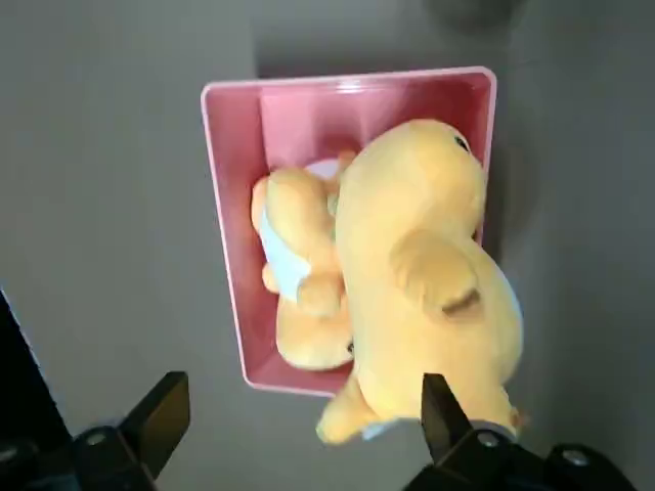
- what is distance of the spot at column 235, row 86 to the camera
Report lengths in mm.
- I'd say 342 mm.
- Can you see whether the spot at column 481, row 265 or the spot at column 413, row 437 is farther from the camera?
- The spot at column 413, row 437.
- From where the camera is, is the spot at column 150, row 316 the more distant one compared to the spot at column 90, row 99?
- Yes
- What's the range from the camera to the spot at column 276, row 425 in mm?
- 600 mm or so.
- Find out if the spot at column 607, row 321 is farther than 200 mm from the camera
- Yes
